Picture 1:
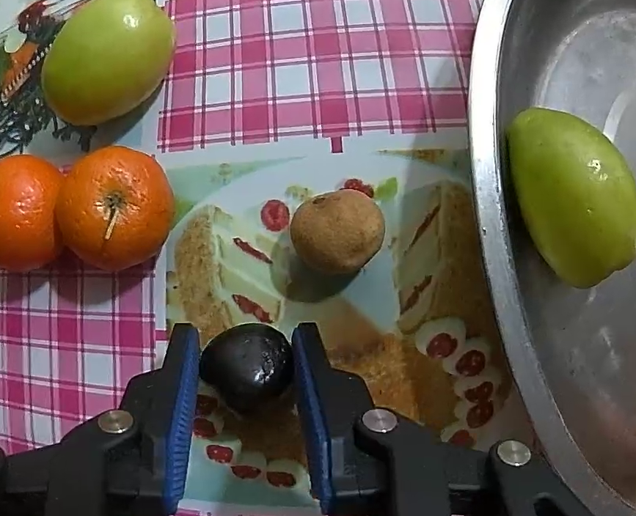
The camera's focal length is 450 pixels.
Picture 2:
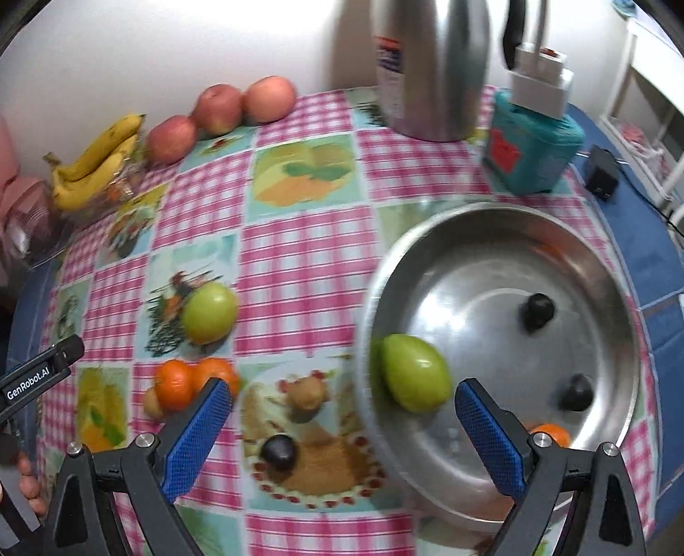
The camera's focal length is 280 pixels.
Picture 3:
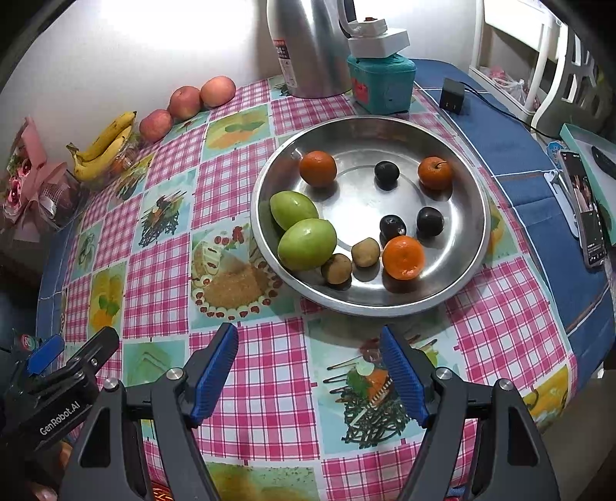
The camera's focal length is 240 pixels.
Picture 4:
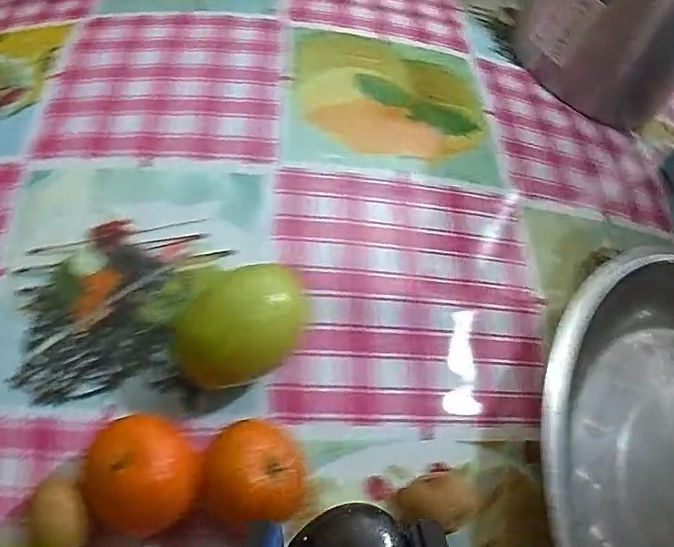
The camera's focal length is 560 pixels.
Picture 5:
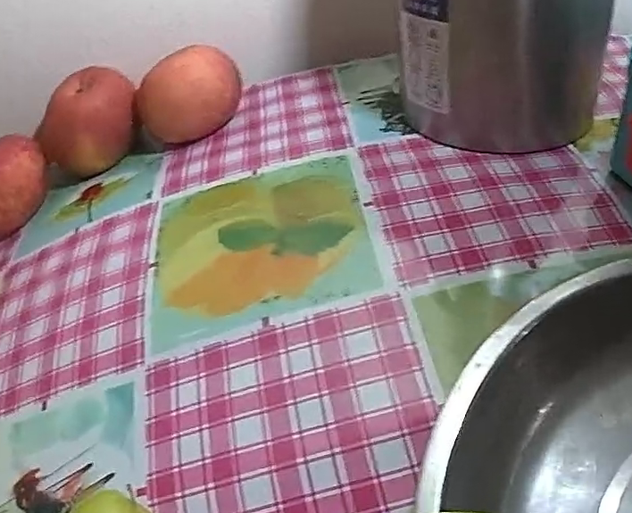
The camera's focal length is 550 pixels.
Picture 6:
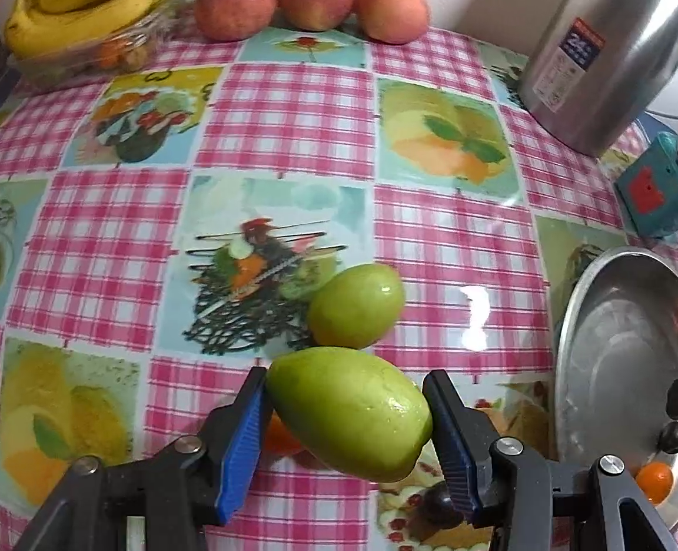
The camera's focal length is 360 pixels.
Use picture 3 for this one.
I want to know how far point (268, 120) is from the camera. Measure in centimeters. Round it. 32 cm
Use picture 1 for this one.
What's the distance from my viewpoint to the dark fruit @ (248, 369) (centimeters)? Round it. 11 cm
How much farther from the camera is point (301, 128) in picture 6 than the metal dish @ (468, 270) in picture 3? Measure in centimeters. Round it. 9 cm
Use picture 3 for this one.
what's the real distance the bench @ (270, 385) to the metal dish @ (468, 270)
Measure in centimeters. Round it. 19 cm
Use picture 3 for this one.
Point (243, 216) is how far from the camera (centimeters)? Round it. 26 cm
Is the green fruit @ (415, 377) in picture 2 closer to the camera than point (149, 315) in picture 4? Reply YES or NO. YES
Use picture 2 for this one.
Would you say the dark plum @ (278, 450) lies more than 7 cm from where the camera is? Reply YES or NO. YES
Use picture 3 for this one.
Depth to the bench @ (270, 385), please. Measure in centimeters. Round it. 18 cm
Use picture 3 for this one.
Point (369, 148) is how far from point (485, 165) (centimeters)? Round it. 16 cm
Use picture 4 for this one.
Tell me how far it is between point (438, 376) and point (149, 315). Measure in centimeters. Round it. 12 cm
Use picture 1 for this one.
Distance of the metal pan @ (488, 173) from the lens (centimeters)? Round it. 11 cm
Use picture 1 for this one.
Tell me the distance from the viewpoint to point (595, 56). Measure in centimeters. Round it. 14 cm
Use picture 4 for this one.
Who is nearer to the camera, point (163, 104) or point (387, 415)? Point (387, 415)
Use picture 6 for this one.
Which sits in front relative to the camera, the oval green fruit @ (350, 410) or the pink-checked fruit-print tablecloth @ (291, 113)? The oval green fruit
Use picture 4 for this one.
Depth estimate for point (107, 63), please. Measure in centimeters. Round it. 28 cm
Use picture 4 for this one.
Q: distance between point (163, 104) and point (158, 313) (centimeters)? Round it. 12 cm
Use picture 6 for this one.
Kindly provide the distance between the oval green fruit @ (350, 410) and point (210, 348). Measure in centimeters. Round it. 12 cm
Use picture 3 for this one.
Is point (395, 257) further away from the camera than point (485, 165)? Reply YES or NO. NO
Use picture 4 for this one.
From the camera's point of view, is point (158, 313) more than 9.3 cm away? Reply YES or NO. YES
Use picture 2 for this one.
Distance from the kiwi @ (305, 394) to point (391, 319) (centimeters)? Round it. 7 cm
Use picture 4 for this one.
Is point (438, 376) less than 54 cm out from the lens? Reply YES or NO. YES
